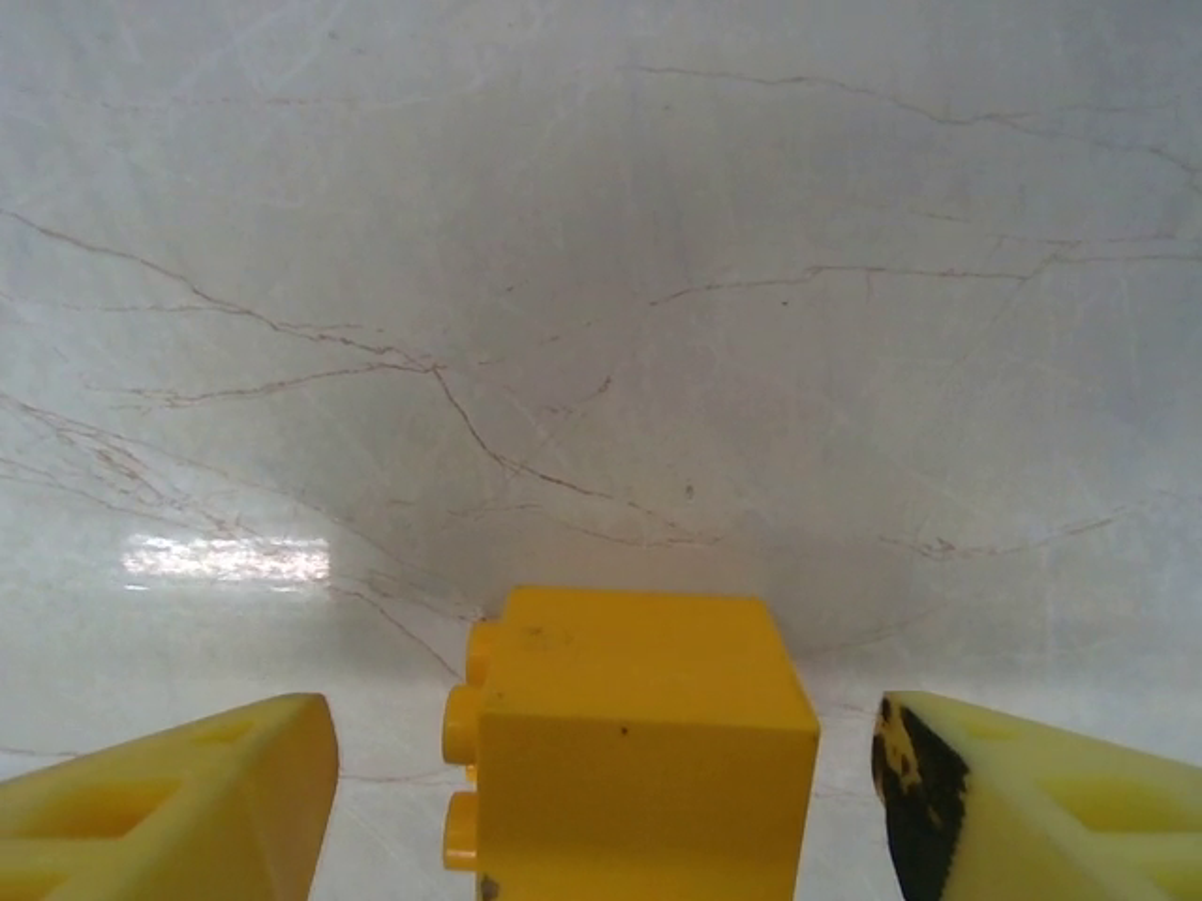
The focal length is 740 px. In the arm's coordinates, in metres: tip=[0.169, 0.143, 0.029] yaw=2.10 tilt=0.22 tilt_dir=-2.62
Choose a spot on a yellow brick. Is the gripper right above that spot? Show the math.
Yellow brick: at (641, 723)
Spot straight below the gripper: (604, 731)
Gap right in the image ≈ 0.005 m
Gap up in the image ≈ 0.008 m
Image right, in the arm's axes = (cos(yaw), sin(yaw)) = (cos(2.10), sin(2.10)) = (-0.505, 0.863)
Image up, in the arm's axes = (-sin(yaw), cos(yaw)) = (-0.863, -0.505)
Move = gap right × image right + gap up × image up = 0.005 × (-0.505, 0.863) + 0.008 × (-0.863, -0.505) = (-0.009, 0.000) m
Target = tip + move = (0.169, 0.143) + (-0.009, 0.000) = (0.160, 0.143) m
Distance to move = √((-0.009)² + 0.000²) = 0.009 m
Lined up (within 0.02 m)? 0.009 < 0.02, so yes
